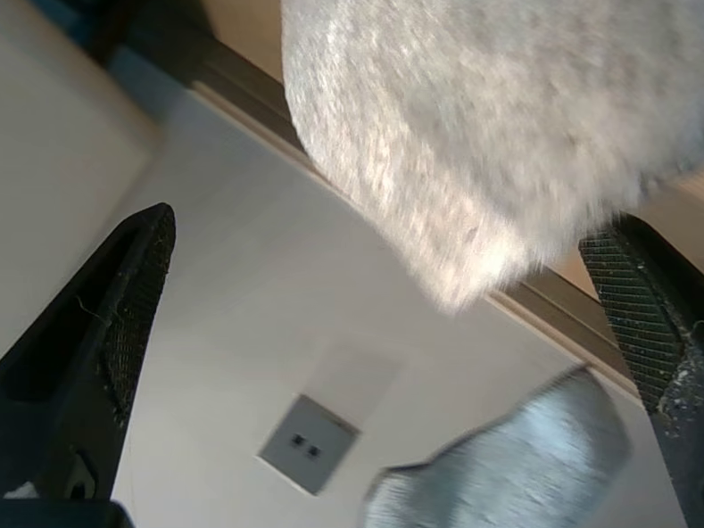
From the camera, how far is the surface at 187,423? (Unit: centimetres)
Roughly 70cm.

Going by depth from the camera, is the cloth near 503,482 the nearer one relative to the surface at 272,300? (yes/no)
Yes.

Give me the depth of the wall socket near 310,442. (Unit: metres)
I'd estimate 0.70m.

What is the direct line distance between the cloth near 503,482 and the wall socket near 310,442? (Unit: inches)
It comes to 13in.

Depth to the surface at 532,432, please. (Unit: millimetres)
I'd say 396mm.

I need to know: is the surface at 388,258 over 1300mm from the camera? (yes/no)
No.

